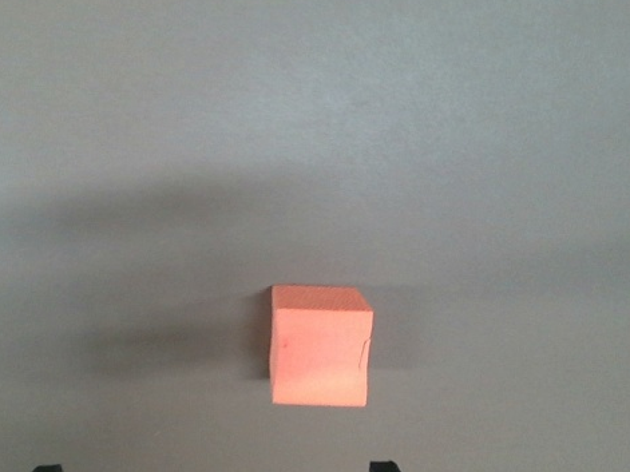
the orange block at pixel (x=320, y=345) grasp width (cm) ... 6.3
depth reading for the orange block at pixel (x=320, y=345) (cm) ... 32.3
